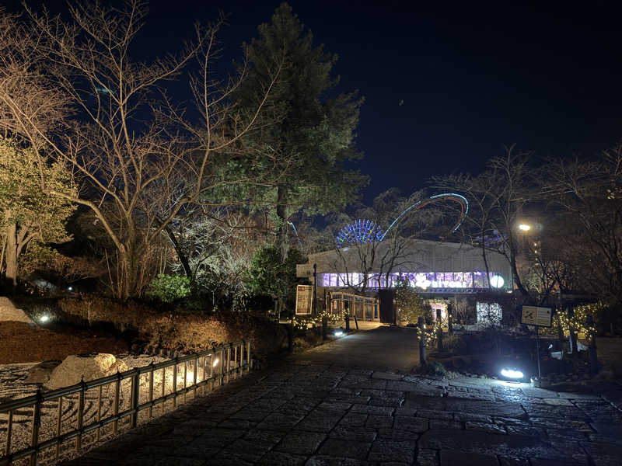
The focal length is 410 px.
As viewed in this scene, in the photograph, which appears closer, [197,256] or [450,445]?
[450,445]

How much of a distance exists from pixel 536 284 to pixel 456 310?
9754 millimetres

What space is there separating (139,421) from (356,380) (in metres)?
4.06

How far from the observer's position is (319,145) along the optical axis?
738 inches

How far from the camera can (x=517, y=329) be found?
14.7m

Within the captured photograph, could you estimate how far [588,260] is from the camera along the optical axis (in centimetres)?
1717

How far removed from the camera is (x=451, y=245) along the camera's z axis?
34.0 metres

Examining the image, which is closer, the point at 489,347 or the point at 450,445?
the point at 450,445

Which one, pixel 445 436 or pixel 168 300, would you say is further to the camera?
pixel 168 300

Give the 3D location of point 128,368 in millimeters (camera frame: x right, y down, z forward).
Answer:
(-3708, 2760, 8383)

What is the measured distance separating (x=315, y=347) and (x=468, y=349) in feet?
15.3

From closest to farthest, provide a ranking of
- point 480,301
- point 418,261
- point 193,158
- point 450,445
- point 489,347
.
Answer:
point 450,445 < point 489,347 < point 193,158 < point 480,301 < point 418,261

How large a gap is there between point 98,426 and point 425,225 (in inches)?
1234

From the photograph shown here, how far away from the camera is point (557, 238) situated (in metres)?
20.8

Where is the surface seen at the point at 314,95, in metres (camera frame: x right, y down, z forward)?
(0.17, -6.53, 19.61)

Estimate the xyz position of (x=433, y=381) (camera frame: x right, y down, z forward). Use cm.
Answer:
(245, 298, 826)

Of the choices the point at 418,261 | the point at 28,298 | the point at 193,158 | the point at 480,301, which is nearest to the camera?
the point at 28,298

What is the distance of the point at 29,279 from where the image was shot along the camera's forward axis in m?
22.2

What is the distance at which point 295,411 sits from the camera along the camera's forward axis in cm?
590

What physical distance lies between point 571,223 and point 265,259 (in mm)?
16696

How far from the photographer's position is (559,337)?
12.1m

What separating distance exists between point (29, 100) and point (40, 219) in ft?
14.4

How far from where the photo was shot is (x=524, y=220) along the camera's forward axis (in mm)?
23391
